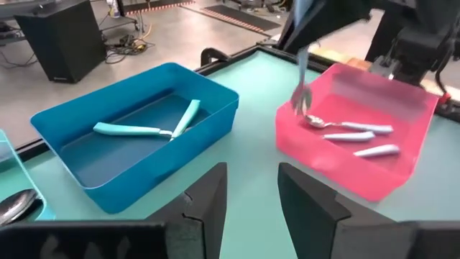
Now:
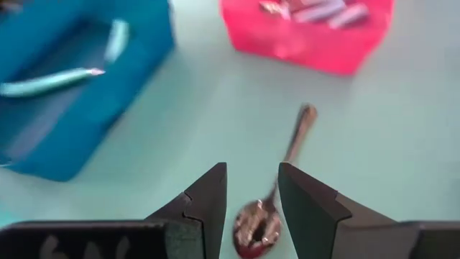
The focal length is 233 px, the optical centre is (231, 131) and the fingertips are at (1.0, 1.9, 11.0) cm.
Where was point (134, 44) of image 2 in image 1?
[203, 122]
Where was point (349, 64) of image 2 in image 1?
[375, 192]
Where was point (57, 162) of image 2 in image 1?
[116, 197]
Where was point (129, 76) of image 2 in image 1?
[190, 145]
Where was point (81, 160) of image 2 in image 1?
[131, 200]
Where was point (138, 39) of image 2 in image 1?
[207, 120]
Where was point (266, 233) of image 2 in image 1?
out of view
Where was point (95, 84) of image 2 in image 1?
[162, 144]
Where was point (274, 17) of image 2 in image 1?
[308, 133]
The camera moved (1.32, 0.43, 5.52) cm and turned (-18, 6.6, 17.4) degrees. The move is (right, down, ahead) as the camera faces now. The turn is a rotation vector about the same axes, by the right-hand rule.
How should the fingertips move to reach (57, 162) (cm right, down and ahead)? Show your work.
Same point in image 1: (116, 197)
Lens distortion: small
With the camera's turn undone = (116, 197) rotated by (18, -6.6, -17.4) degrees = (104, 160)
Shift in x = 104 − 57 = 47 px
Pixels from centre = 104 − 231 = -127 px
Depth = (focal length × move right − pixels from centre × move ahead) / shift = (233 × 1.32 − (-127) × 5.52) / 47 = (307.56 − (-701.04)) / 47 = 1008.6 / 47 = 21.5 cm
Right of the camera ≈ -16.3 cm
Down from the camera ≈ 2.9 cm
Offset = (right, down, depth) − fingertips = (-16.3, 2.9, 21.5) − (1.0, 1.9, 11.0) = (-17.3, 1.0, 10.5) cm
If I closed now, would that point be between the fingertips? no
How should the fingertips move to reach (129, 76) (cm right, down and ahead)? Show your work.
Same point in image 1: (190, 145)
Lens distortion: small
With the camera's turn undone = (190, 145) rotated by (18, -6.6, -17.4) degrees = (156, 88)
Shift in x = 156 − 129 = 27 px
Pixels from centre = 156 − 231 = -75 px
Depth = (focal length × move right − pixels from centre × move ahead) / shift = (233 × 1.32 − (-75) × 5.52) / 27 = (307.56 − (-414)) / 27 = 721.56 / 27 = 26.7 cm
Right of the camera ≈ -11.9 cm
Down from the camera ≈ -6.3 cm
Offset = (right, down, depth) − fingertips = (-11.9, -6.3, 26.7) − (1.0, 1.9, 11.0) = (-12.9, -8.2, 15.7) cm
If I closed now, would that point be between the fingertips? no
